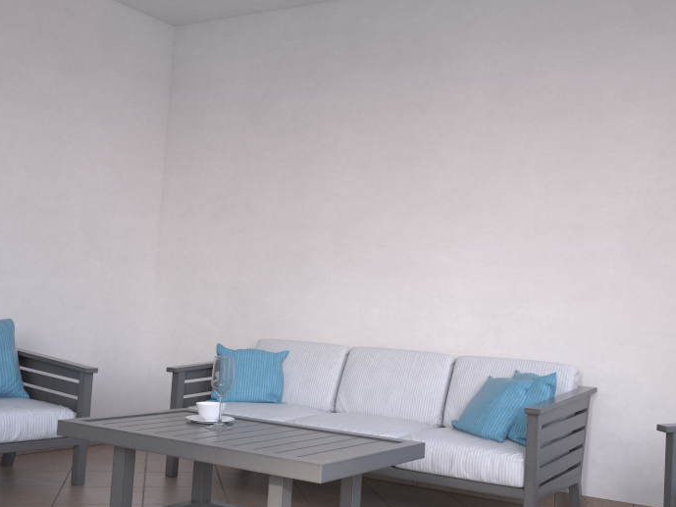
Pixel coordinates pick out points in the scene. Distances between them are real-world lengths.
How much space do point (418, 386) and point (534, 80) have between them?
1770 mm

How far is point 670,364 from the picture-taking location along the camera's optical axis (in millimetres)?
4168

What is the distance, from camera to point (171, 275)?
6.05m

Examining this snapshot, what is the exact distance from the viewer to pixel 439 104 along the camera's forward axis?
197 inches

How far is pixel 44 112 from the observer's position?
5346 millimetres

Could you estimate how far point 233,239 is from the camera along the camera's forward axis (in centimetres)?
577

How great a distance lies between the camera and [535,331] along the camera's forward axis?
456 centimetres

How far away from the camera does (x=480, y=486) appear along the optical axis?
380 cm

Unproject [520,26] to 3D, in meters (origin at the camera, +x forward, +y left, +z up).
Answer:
(4.76, -1.01, 1.25)

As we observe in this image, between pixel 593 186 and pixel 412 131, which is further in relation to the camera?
pixel 412 131

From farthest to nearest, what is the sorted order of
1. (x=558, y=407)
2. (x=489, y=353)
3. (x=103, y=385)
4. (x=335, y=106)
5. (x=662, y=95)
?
(x=103, y=385) > (x=335, y=106) > (x=489, y=353) > (x=662, y=95) > (x=558, y=407)

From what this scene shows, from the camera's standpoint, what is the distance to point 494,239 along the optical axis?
4739mm

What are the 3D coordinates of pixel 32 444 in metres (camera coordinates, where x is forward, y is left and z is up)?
(4.29, 1.47, -0.93)

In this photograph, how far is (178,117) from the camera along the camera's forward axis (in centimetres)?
614

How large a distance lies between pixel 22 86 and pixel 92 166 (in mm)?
675

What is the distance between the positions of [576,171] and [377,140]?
126cm

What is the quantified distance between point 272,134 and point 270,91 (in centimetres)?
29

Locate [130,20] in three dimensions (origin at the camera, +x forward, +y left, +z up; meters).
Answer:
(5.90, 1.38, 1.57)

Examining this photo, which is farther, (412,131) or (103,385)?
(103,385)

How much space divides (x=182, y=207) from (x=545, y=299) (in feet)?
8.82

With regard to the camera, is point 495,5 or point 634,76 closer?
point 634,76

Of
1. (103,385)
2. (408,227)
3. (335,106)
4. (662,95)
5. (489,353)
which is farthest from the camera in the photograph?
(103,385)

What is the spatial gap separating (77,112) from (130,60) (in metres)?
0.60
